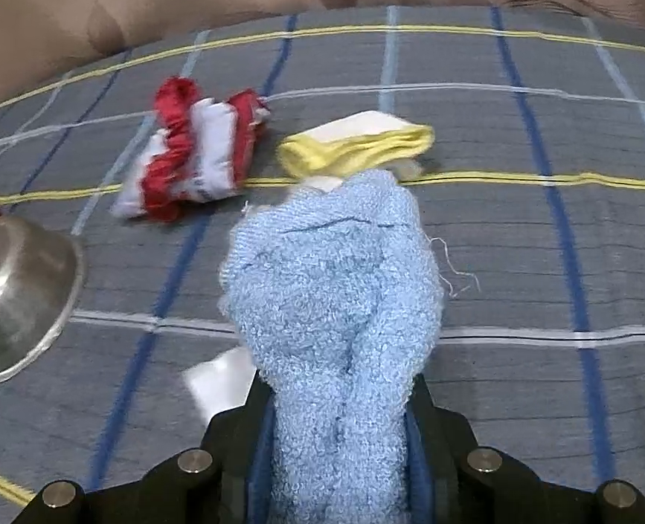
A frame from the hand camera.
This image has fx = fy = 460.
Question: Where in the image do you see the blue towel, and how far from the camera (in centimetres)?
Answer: (x=335, y=288), 11 cm

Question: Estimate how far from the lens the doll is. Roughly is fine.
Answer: Not in view.

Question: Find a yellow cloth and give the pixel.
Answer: (x=357, y=143)

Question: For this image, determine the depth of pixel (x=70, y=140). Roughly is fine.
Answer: 39 cm.

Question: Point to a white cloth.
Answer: (x=219, y=377)

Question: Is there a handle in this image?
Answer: No.

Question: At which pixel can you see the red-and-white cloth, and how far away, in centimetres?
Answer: (x=193, y=157), 27 cm

